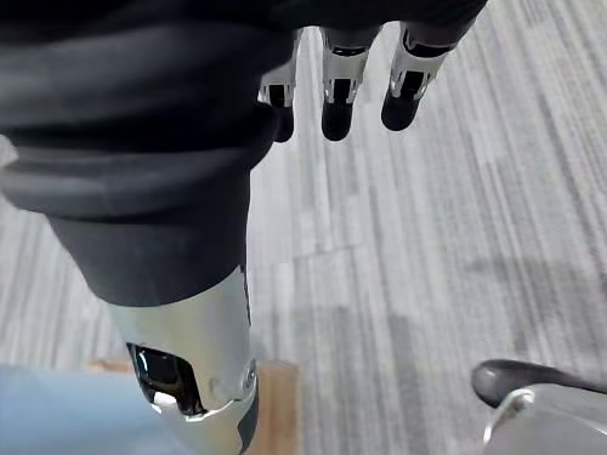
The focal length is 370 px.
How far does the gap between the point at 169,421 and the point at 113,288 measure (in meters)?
0.050

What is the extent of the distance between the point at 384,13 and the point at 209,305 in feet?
0.218

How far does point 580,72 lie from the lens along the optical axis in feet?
1.800

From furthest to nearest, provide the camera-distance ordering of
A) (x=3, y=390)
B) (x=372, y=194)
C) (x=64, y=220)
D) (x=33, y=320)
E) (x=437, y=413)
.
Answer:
(x=33, y=320)
(x=372, y=194)
(x=437, y=413)
(x=3, y=390)
(x=64, y=220)

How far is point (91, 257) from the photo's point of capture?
0.215 ft

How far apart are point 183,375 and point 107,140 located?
0.057m

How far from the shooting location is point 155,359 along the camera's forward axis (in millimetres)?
81

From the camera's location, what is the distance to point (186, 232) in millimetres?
63

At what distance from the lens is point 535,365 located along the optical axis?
1.605 feet

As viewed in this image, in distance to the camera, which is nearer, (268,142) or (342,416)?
(268,142)

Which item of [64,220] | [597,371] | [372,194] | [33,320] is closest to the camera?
[64,220]

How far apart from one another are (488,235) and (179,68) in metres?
0.584

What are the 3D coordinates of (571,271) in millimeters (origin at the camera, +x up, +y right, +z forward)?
(-56, 345, 498)

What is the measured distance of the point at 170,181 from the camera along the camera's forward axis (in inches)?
2.22

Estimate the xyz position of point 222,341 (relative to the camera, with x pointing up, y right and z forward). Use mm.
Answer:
(-26, -18, 83)

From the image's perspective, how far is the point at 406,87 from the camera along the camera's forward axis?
147mm

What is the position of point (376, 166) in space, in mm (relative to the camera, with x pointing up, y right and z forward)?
(114, 134, 683)

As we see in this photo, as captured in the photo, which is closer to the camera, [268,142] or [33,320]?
[268,142]

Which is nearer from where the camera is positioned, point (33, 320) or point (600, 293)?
point (600, 293)

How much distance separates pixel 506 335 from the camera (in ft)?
1.691

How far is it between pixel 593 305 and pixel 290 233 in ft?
1.581

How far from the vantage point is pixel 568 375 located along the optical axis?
470 mm

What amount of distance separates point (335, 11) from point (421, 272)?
1.868 feet
